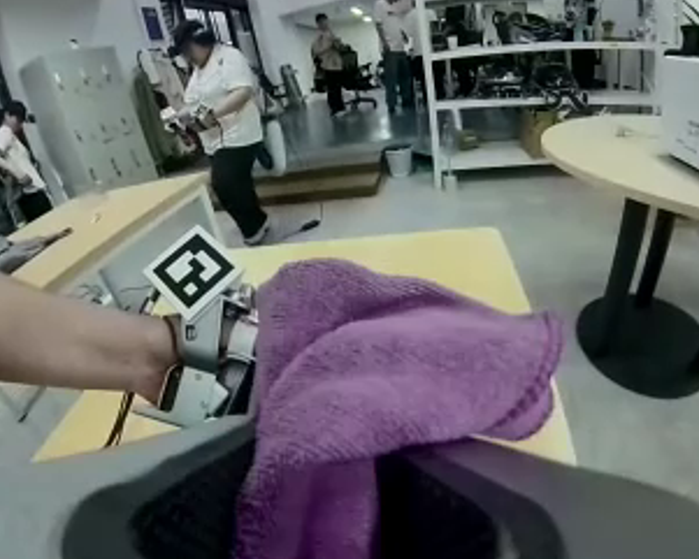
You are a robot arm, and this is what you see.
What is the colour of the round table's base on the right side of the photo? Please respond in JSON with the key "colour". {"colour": "black"}
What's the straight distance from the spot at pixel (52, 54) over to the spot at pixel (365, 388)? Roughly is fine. 3.5 metres
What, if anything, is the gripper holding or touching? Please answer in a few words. A purple cloth.
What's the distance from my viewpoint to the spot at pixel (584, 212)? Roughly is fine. 2.0 metres
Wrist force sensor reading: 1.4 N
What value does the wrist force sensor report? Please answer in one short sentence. The wrist force sensor reports 1.4 N.
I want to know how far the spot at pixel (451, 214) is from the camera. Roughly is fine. 2.3 metres
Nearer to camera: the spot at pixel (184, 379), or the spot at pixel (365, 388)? The spot at pixel (365, 388)
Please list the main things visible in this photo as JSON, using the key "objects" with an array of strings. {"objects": ["purple cloth", "black and white square marker", "human arm", "rectangular table", "round table", "people", "lockers", "white shelving unit", "waste bin"]}
